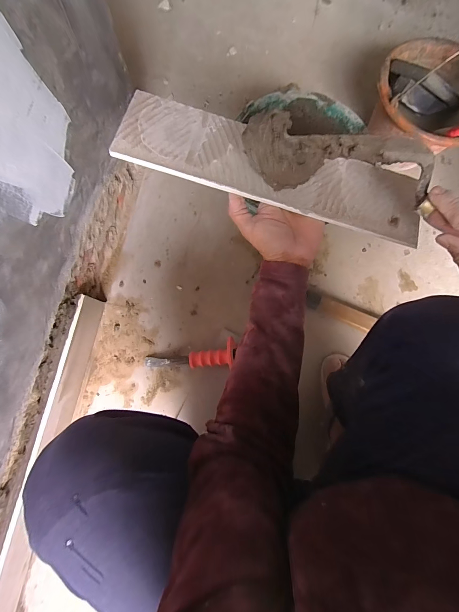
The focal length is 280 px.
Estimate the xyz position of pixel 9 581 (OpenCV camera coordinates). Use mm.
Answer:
(-351, 436, 461)

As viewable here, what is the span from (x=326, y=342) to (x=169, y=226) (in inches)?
17.38

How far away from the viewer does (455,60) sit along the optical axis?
578mm

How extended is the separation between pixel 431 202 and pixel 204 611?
1.179ft

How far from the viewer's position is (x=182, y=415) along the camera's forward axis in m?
0.584

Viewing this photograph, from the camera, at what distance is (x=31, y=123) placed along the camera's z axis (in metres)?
0.296

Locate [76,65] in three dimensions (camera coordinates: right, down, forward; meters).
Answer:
(-0.199, -0.313, 0.338)

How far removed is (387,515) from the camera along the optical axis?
9.41 inches

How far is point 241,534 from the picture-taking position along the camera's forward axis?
21.7 centimetres

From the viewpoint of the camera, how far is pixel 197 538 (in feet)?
0.750

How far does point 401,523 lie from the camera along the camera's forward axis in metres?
0.232

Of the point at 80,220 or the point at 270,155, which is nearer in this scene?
the point at 270,155

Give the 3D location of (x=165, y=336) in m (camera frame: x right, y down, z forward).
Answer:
(-0.140, 0.063, 0.606)

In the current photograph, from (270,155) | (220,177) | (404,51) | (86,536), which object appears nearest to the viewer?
(86,536)

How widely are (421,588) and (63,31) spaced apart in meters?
0.605

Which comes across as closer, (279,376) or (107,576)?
(107,576)

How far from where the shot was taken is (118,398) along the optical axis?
0.584m

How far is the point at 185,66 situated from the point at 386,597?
0.983m

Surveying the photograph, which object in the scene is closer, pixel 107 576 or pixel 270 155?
pixel 107 576

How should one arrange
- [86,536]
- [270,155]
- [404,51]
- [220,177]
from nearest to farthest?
[86,536]
[270,155]
[220,177]
[404,51]

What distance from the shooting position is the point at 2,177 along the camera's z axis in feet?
0.911

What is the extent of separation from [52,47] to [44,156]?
11.7 centimetres

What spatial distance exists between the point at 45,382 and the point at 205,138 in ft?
1.538
